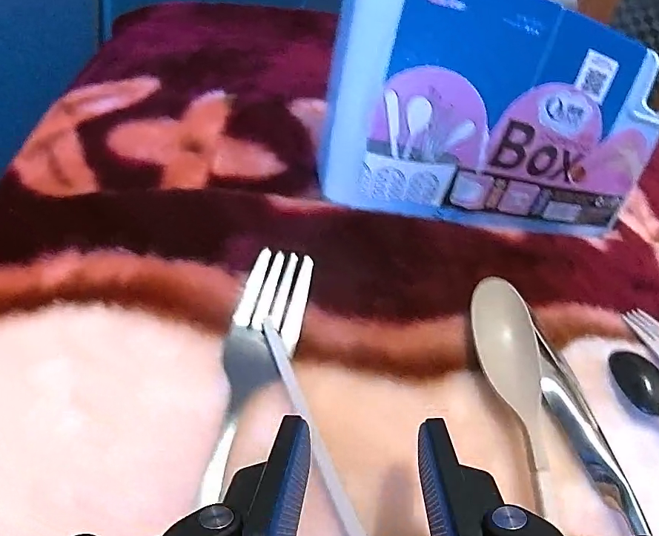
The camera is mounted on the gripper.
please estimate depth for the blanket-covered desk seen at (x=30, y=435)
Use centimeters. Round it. 12 cm or so.
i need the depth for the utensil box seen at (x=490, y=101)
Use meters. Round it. I'd say 0.18 m.
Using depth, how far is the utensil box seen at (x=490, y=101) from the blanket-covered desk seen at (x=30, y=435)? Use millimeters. roughly 219 mm
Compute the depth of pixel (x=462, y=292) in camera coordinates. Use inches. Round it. Maybe 7 in.
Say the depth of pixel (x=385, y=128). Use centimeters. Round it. About 19 cm.
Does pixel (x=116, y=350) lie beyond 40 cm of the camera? no
